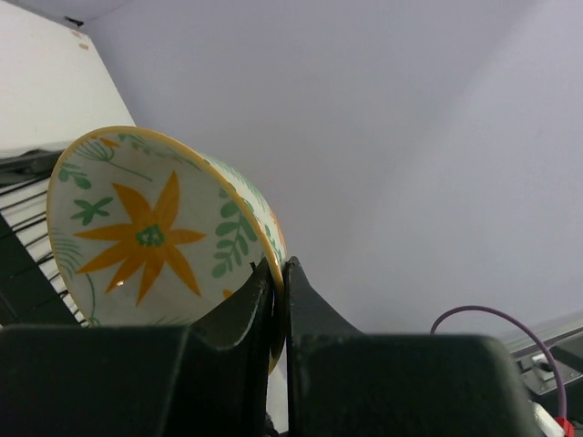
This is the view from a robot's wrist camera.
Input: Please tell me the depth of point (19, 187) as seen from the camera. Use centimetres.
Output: 31.7 cm from the camera.
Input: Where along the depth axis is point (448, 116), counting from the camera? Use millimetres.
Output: Looks like 722 mm.
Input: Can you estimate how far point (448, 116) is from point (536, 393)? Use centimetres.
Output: Straight line: 55.8 cm.
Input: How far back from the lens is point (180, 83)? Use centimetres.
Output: 69.1 cm, roughly.
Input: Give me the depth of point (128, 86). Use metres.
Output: About 0.685 m.
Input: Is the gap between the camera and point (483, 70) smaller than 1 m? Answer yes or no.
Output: yes
